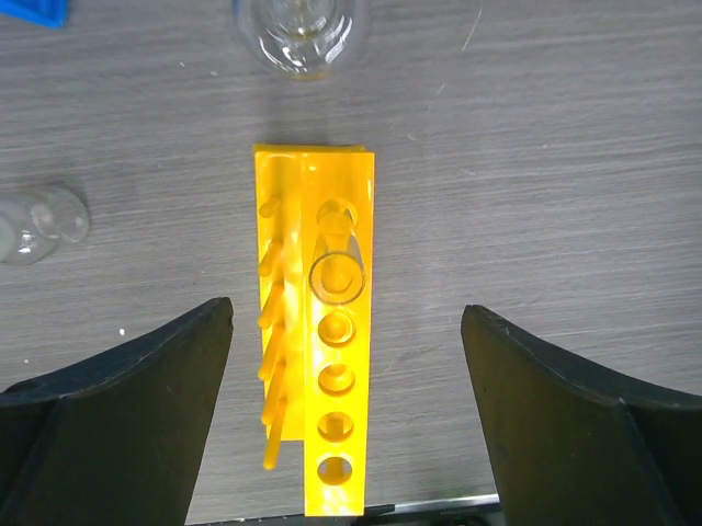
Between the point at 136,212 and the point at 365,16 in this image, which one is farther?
the point at 136,212

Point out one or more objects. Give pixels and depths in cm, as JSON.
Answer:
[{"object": "flask", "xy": [302, 31], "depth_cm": 23.5}]

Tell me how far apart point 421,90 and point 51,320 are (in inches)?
12.85

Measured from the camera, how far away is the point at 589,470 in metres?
0.07

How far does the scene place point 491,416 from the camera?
119 mm

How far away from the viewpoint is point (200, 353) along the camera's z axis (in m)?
0.12

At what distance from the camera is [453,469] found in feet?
1.25

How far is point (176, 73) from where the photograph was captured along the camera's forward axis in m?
0.29

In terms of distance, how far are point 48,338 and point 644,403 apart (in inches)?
15.28

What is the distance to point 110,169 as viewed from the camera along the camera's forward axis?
30.1cm

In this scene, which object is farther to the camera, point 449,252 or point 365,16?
point 449,252

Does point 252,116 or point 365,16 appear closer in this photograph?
point 365,16

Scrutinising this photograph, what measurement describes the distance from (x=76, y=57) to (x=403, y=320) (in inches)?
11.62

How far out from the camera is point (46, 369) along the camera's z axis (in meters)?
0.34

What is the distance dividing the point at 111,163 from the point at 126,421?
10.66 inches

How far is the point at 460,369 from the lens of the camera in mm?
356

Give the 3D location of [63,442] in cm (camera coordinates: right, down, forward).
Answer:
(-4.4, 2.7, 6.5)

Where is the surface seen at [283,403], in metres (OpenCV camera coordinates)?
(-0.054, 0.110, 0.335)
